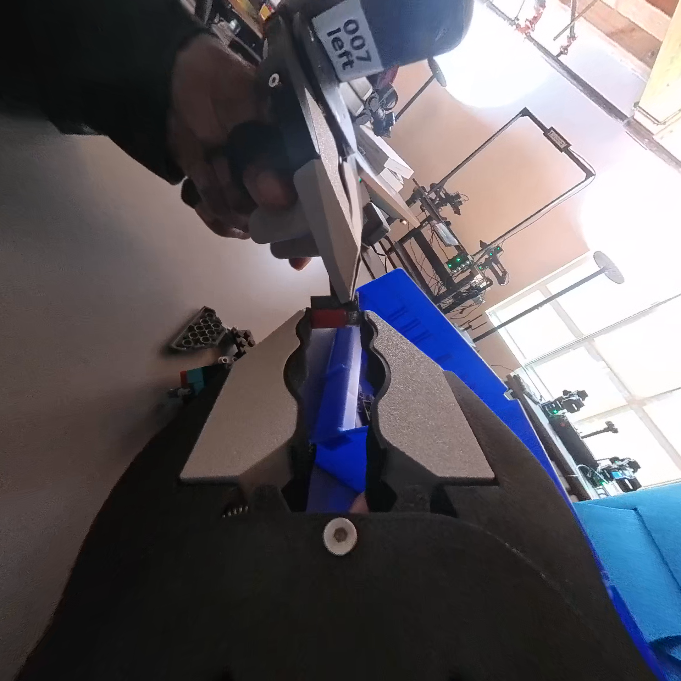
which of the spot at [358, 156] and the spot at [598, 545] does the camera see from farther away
the spot at [358, 156]
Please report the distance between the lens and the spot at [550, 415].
roughly 220.4 cm
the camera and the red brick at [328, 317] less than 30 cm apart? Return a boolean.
true
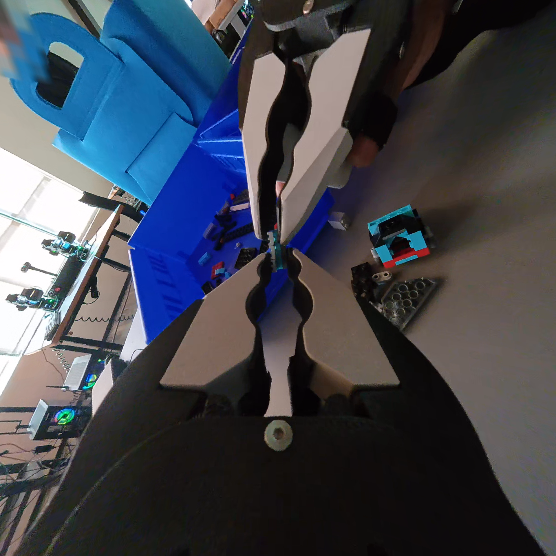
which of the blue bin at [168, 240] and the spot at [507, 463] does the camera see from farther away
the blue bin at [168, 240]
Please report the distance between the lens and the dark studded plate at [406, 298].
roughly 17.5 cm
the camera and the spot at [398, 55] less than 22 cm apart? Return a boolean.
true
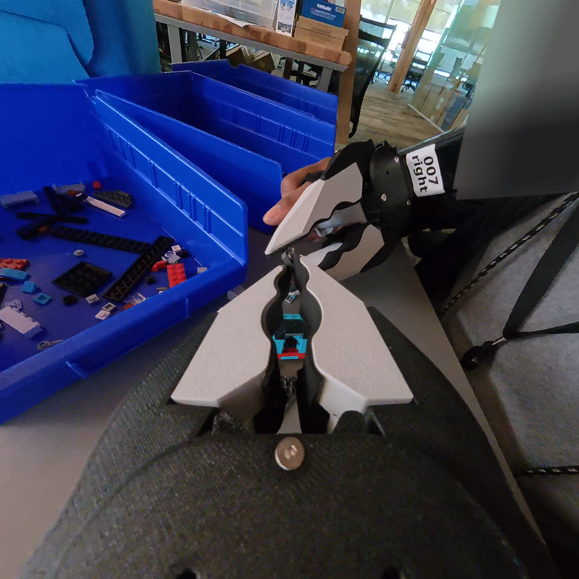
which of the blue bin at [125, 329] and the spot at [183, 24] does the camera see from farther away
the spot at [183, 24]
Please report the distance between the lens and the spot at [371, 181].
roughly 19.5 cm
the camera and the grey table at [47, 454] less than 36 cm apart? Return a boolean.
true
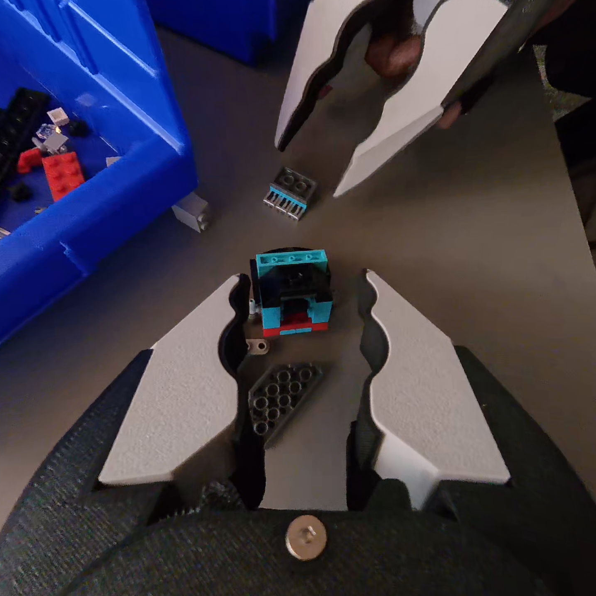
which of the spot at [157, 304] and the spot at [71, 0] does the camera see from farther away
the spot at [157, 304]
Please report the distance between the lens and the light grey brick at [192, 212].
roughly 17.5 cm
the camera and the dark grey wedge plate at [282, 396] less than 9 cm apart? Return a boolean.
false
